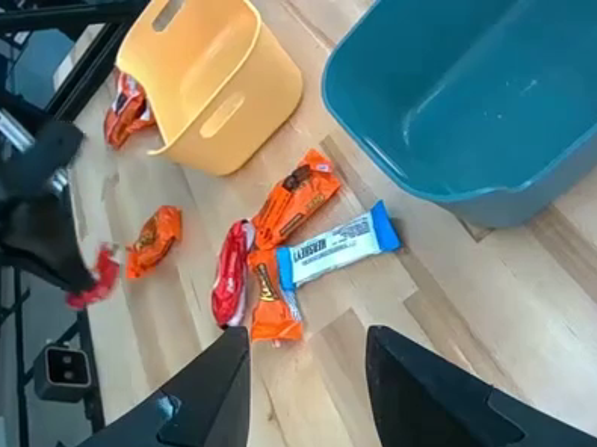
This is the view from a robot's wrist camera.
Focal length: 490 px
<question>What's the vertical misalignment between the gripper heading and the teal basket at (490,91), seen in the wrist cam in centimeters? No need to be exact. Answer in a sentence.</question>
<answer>Measured in the wrist cam image, the teal basket's vertical distance from the end effector's aim line is 5 centimeters up.</answer>
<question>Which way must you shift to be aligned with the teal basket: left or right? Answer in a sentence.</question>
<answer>Aligning the TCP with the teal basket requires a shift to the right.</answer>
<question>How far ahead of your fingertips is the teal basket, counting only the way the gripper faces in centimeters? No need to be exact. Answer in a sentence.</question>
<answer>Counting only the direction the gripper points, the teal basket is ahead of the jaw tips by 22 centimeters.</answer>
